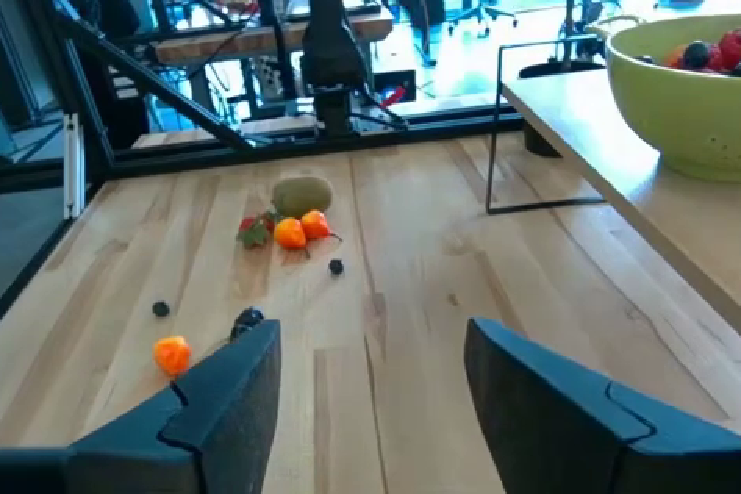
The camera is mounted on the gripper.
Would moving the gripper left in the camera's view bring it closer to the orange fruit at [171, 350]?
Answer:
yes
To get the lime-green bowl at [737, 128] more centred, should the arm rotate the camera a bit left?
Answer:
no
